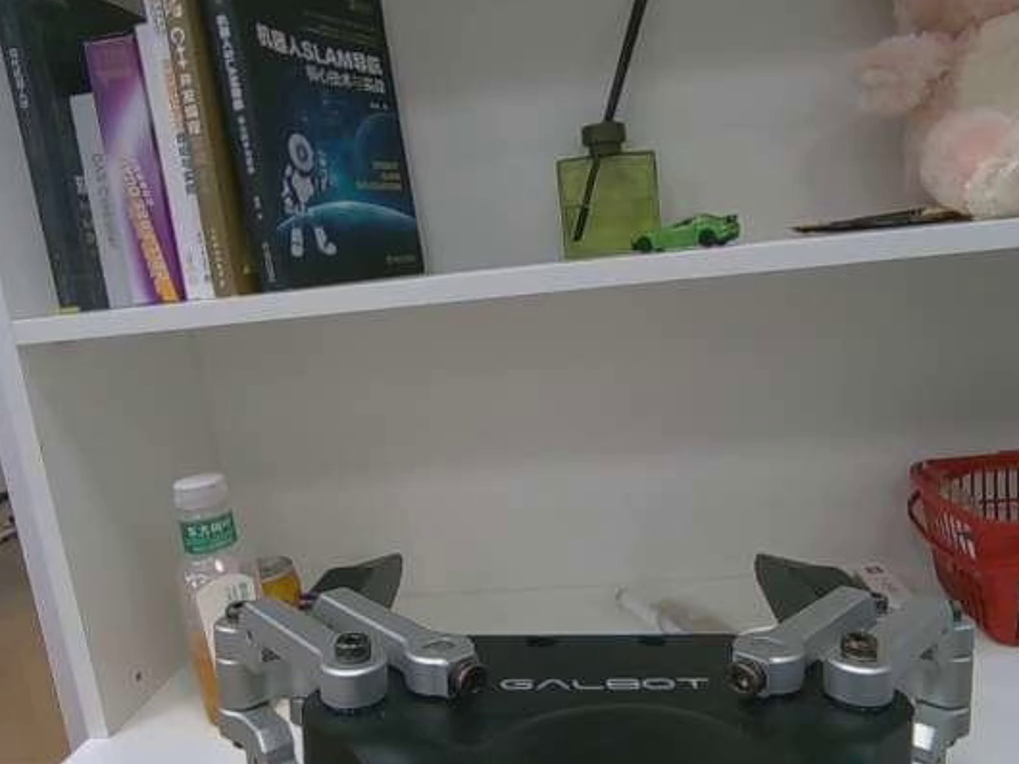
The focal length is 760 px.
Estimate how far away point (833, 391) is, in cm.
72.7
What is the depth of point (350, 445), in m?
0.786
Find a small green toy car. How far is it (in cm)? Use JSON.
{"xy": [702, 229], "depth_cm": 52.1}
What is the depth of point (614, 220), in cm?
68.3
